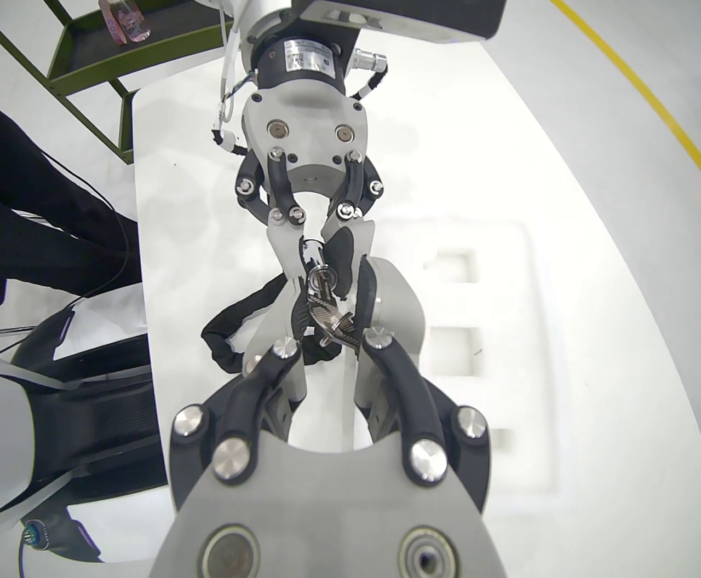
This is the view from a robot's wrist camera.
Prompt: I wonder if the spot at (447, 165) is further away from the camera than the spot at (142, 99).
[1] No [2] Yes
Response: 1

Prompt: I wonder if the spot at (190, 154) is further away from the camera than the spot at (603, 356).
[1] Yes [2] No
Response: 1

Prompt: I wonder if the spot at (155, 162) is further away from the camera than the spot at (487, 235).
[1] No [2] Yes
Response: 2

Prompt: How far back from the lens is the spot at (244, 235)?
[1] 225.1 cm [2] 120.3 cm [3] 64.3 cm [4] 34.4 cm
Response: 4

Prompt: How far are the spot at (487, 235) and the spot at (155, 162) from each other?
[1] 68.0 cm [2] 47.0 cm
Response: 2

